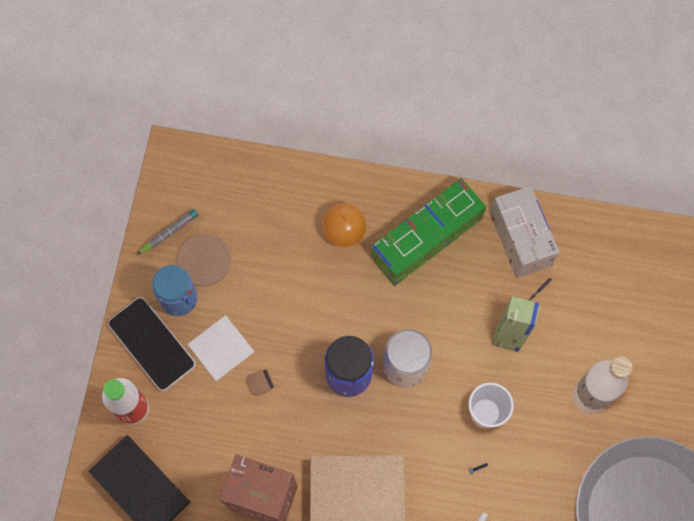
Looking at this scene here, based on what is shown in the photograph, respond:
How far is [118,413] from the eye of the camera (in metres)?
1.85

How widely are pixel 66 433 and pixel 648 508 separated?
1359 millimetres

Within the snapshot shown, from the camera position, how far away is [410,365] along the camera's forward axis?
6.140 feet

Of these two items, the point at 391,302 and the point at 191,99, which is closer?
the point at 391,302

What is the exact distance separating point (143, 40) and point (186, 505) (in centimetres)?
144.4

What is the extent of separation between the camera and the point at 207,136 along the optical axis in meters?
2.10

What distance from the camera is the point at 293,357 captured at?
1.99m

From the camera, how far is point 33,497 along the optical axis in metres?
2.65

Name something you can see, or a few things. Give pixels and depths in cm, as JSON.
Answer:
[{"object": "box", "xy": [138, 483], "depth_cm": 190.4}]

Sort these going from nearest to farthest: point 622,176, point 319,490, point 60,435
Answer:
point 319,490 → point 60,435 → point 622,176

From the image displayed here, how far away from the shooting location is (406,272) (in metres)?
1.99

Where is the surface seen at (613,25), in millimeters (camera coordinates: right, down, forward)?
(666, -587, 2993)

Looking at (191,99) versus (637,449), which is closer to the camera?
(637,449)

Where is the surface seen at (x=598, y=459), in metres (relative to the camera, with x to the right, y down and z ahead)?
(0.400, 0.316, 1.898)

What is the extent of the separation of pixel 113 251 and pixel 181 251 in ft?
2.71

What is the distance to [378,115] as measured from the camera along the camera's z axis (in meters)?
2.92

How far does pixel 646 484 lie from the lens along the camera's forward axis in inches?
75.75

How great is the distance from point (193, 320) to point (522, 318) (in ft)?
1.83
